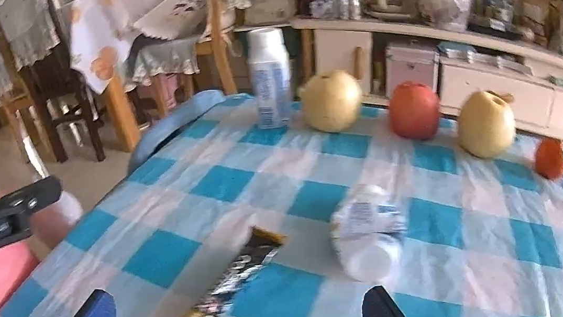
Suppose the image were accidentally flipped horizontally. Would the red apple at (x=414, y=110) then show up to the left or right of the upright white bottle at (x=269, y=85)? left
If you packed items into a bag while scanning the picture left to right, would the red apple at (x=414, y=110) go in after the upright white bottle at (x=269, y=85)? yes
